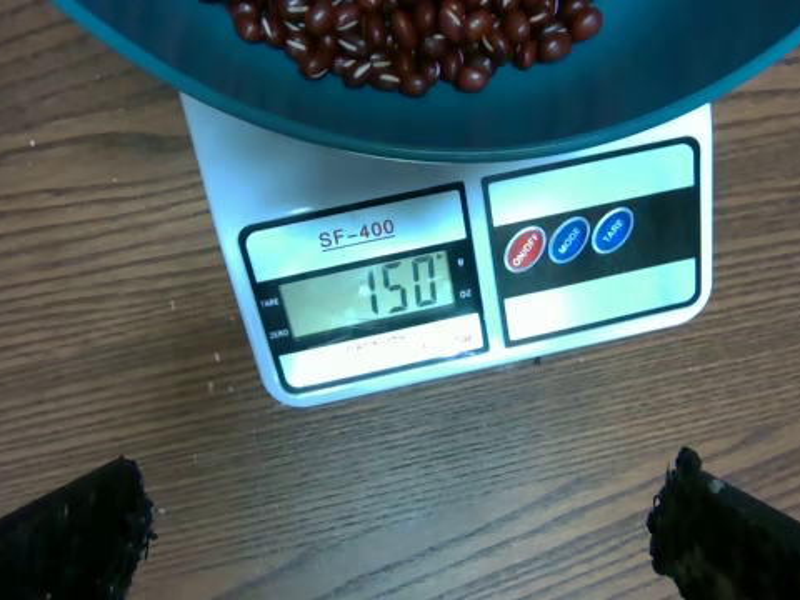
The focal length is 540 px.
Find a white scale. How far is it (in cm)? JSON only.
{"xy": [424, 272], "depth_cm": 17.1}
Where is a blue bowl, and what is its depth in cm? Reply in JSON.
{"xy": [675, 50], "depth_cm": 10.4}
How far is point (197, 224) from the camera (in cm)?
17.9
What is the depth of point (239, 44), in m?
0.12
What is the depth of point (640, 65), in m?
0.11
